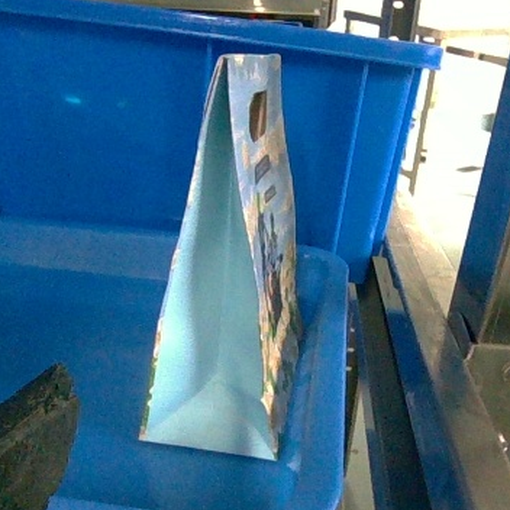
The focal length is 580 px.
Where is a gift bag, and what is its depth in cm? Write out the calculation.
Location: (226, 347)
Edge pixels: (210, 449), (272, 55)
Apparent size = sqrt((272 - 210)^2 + (449 - 55)^2) = 399 px
Physical size: about 19.3 cm
Distance from the camera = focal length * physical size / apparent size = 580 * 19.3 / 399 = 28.1 cm
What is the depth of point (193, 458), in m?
0.253
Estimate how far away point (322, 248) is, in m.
0.416
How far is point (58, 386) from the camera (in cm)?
9.0
